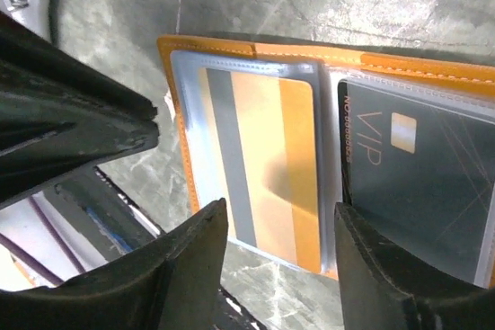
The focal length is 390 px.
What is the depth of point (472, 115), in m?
0.101
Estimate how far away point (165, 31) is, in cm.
17.8
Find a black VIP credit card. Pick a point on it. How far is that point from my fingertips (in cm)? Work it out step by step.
Where the fingertips would meet: at (279, 209), depth ~ 14.9 cm
Black VIP credit card: at (420, 150), depth ~ 11.4 cm
Ahead = object depth - fingertip depth = 11.4 - 14.9 = -3.5 cm
Right of the fingertips ~ 4.3 cm
Down from the fingertips ~ -2.1 cm
Total distance = sqrt(ahead**2 + right**2 + down**2) = sqrt((-3.5)**2 + 4.3**2 + (-2.1)**2) = 5.9 cm
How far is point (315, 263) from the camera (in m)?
0.167
